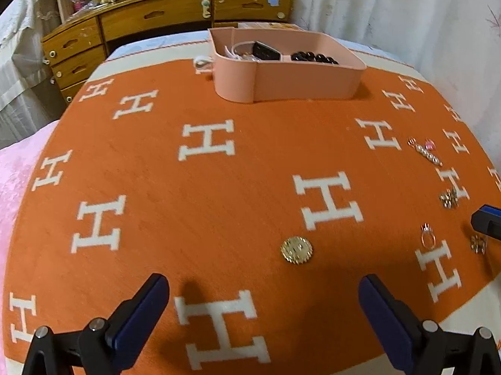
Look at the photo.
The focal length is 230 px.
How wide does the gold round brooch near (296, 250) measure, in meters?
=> 0.020 m
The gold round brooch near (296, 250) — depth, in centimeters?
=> 14.2 cm
